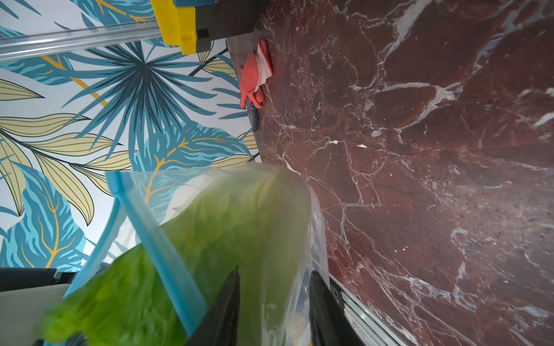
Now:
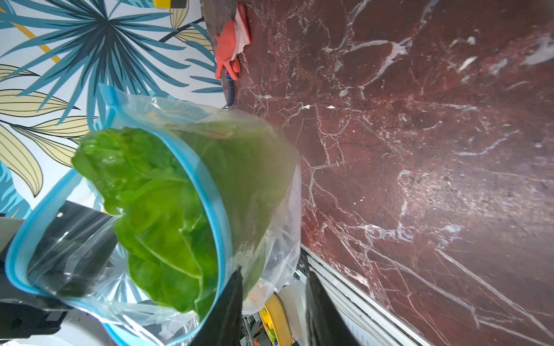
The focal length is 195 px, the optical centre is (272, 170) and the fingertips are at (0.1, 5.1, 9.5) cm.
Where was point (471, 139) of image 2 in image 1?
out of view
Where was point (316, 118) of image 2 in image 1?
[346, 155]
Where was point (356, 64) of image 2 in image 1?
[390, 105]
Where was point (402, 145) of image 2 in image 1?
[455, 200]
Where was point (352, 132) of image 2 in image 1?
[388, 175]
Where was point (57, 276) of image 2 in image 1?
out of view
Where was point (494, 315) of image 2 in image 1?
out of view
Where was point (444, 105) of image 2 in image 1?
[514, 164]
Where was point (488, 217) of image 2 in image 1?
out of view
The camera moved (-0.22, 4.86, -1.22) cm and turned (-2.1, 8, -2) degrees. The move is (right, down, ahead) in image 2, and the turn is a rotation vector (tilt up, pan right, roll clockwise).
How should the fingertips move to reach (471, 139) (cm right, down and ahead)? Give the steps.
Same point in image 1: out of view, so can't triangulate
Estimated depth ~ 15.9 cm
Right of the camera ~ 16.4 cm
Down from the camera ~ -2.3 cm
Offset = (right, down, depth) - fingertips = (16.4, -2.3, 15.9) - (0.1, 5.1, 9.5) = (16.3, -7.4, 6.4) cm
Would the fingertips close on that exact spot? no
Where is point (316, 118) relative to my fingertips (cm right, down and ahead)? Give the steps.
Same point in image 1: (346, 155)
Lens distortion: small, but non-square pixels can throw off triangulation
Estimated depth ~ 30.8 cm
Right of the camera ~ 7.1 cm
Down from the camera ~ -7.6 cm
Offset = (right, down, depth) - fingertips = (7.1, -7.6, 30.8) - (0.1, 5.1, 9.5) = (7.0, -12.7, 21.3) cm
Would the fingertips close on that exact spot? no
